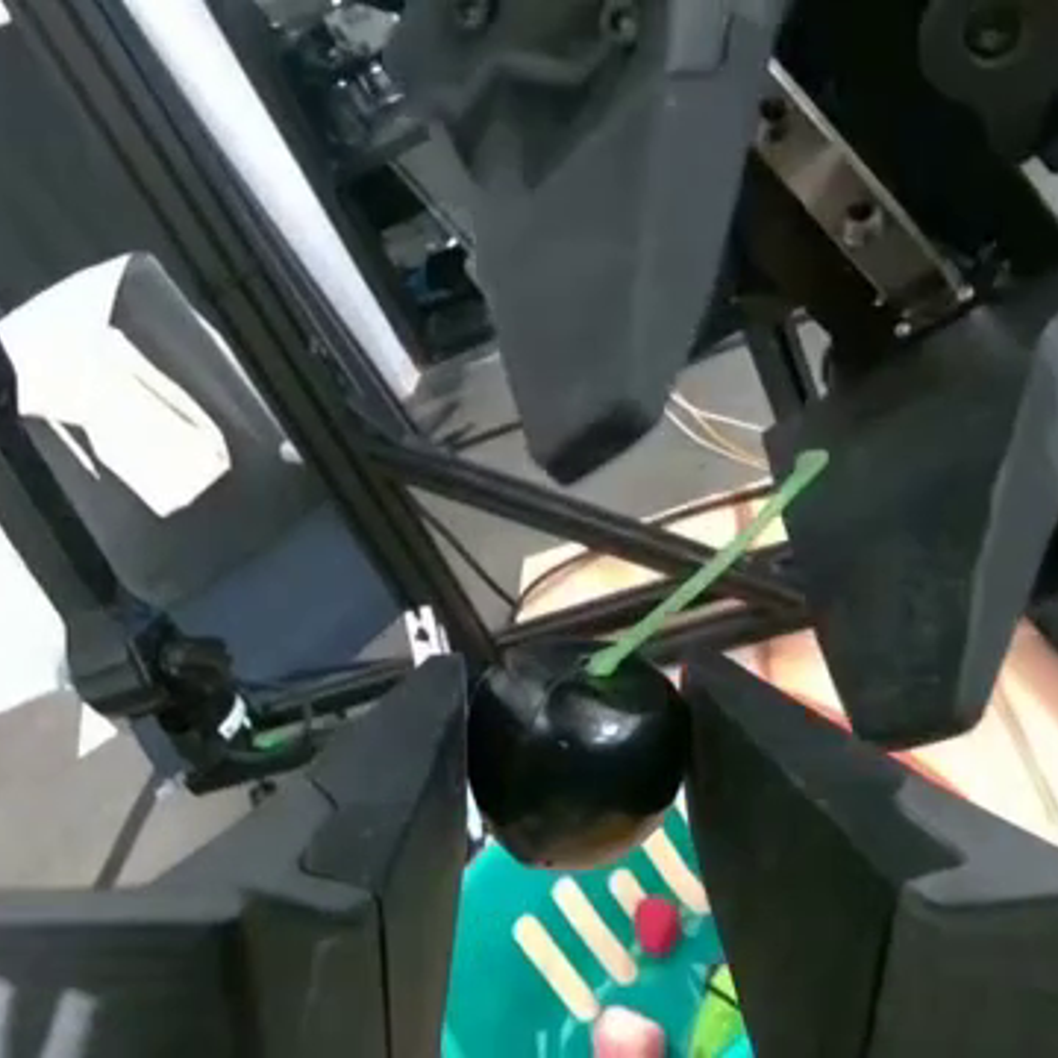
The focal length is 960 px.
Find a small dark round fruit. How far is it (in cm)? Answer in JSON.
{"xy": [571, 747], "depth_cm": 9.5}
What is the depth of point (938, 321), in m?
0.134
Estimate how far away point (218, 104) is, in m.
3.293
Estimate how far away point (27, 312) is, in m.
1.721
